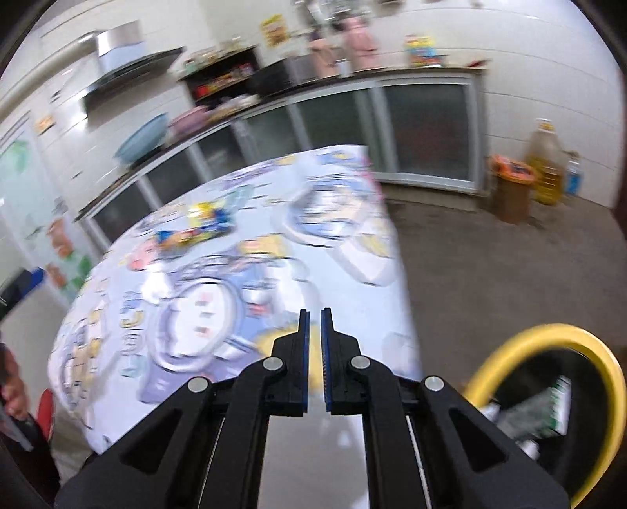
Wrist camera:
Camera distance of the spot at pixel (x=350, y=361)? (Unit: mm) approximately 79mm
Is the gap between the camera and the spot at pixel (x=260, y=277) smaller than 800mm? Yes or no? yes
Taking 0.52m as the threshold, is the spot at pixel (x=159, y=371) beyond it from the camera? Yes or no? no
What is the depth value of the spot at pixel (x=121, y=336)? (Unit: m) approximately 0.293m
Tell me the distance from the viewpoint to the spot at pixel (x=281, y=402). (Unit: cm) approximately 6.4cm
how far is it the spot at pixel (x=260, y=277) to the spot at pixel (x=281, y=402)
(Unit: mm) approximately 256mm
